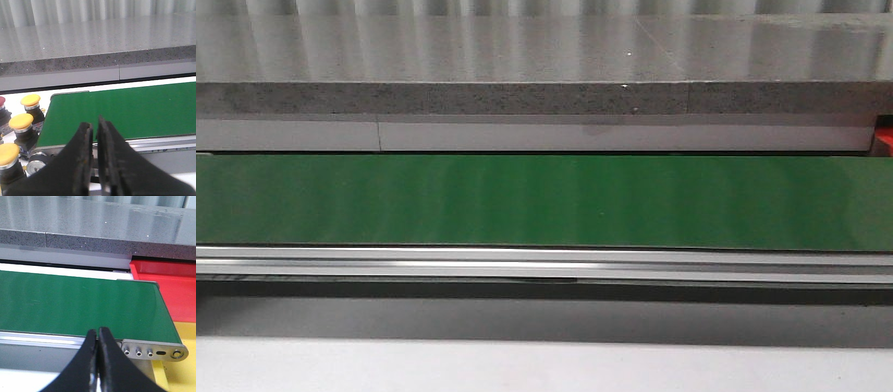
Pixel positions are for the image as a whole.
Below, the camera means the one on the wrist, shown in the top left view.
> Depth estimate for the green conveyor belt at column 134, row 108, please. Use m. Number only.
0.344
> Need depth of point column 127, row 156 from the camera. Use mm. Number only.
80
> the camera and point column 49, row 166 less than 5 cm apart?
No.
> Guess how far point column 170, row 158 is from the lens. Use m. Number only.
0.294
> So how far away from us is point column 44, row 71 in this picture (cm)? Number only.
56.1
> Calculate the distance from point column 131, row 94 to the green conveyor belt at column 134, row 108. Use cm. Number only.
4.6
